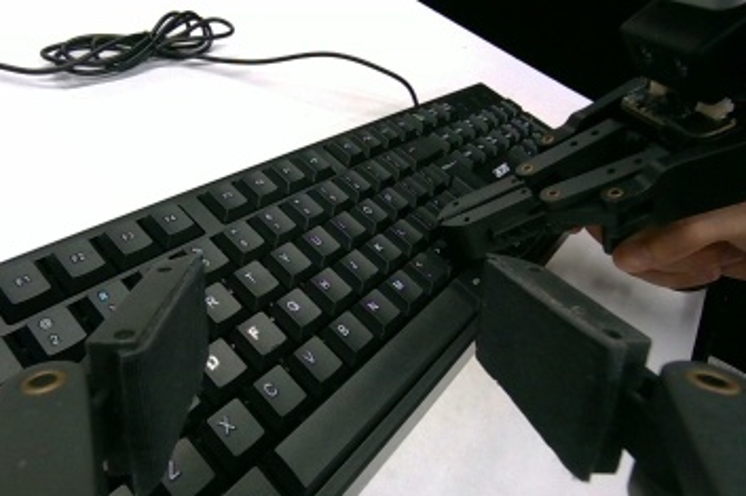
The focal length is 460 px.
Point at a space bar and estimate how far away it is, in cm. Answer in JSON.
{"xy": [307, 454], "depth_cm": 13.9}
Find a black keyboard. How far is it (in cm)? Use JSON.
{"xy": [341, 311], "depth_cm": 18.2}
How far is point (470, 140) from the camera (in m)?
0.311
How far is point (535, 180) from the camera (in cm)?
21.7
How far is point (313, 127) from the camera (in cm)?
30.2
